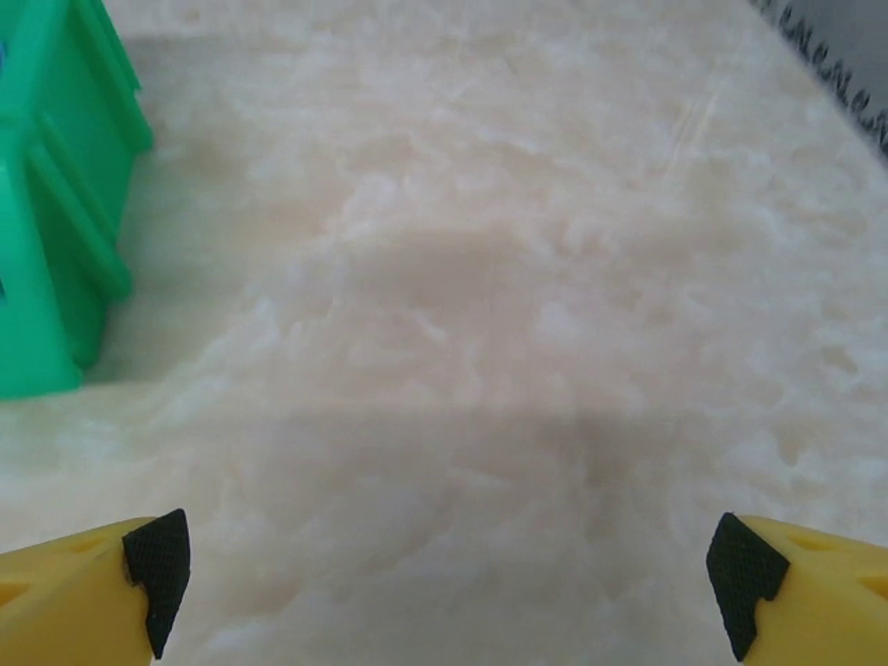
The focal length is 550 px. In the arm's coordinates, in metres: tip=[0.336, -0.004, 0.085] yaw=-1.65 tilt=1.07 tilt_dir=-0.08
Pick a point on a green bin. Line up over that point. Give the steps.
Green bin: pixel (56, 236)
Going straight down, the gripper lands at: (441, 616)
Gap right in the picture ≈ -0.122 m
Gap up in the picture ≈ 0.100 m
Picture right, in the arm's axes = (cos(yaw), sin(yaw)) = (cos(-1.65), sin(-1.65)) = (-0.079, -0.997)
Picture up, in the arm's axes = (-sin(yaw), cos(yaw)) = (0.997, -0.079)
Move = gap right * picture right + gap up * picture up = -0.122 * (-0.079, -0.997) + 0.100 * (0.997, -0.079) = (0.109, 0.114) m
Goal = tip + move = (0.336, -0.004) + (0.109, 0.114) = (0.445, 0.110) m
Distance to move = sqrt(0.109^2 + 0.114^2) = 0.158 m
Lined up already (within 0.02 m)? 0.158 >= 0.02, so no
